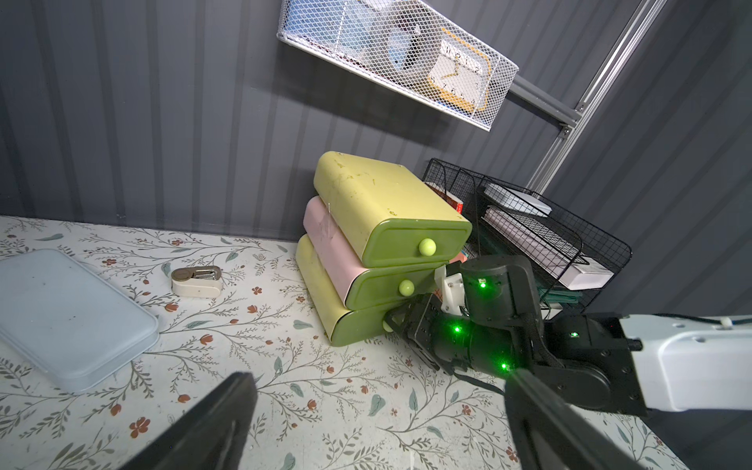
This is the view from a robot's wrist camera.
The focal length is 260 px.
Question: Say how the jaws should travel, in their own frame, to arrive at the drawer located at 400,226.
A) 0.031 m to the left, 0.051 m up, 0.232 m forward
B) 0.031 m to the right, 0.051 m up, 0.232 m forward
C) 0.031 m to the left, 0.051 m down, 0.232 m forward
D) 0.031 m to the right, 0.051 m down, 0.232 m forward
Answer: D

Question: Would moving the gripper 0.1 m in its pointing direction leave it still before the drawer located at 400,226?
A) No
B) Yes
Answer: B

